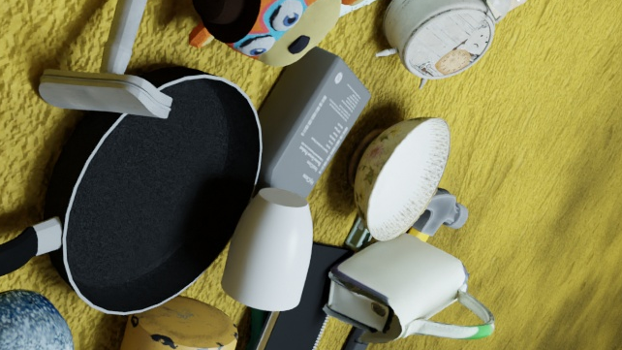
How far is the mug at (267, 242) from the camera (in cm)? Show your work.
Edges: (284, 190), (258, 310)
Real size ≈ 10.8 cm
Size in pixels = √((284 - 258)² + (310 - 190)²) = 123 px
Focal length ≈ 890 px
Depth = focal length × real size / size in pixels = 890 × 10.8 / 123 = 78.1 cm
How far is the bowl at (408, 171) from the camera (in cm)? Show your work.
Edges: (424, 117), (377, 241)
Real size ≈ 14.2 cm
Size in pixels = √((424 - 377)² + (241 - 117)²) = 133 px
Depth = focal length × real size / size in pixels = 890 × 14.2 / 133 = 95.0 cm
